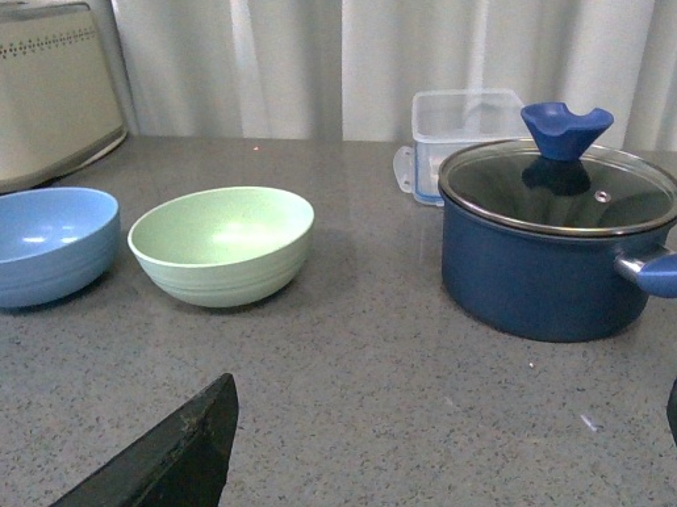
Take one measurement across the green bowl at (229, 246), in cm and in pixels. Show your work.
Actual span ~ 12.2 cm
Edges: (130, 246), (309, 246)
Span in pixels = 309 - 130 = 179 px
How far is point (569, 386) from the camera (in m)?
0.312
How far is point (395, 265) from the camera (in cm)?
43.5
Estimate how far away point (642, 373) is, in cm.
32.3
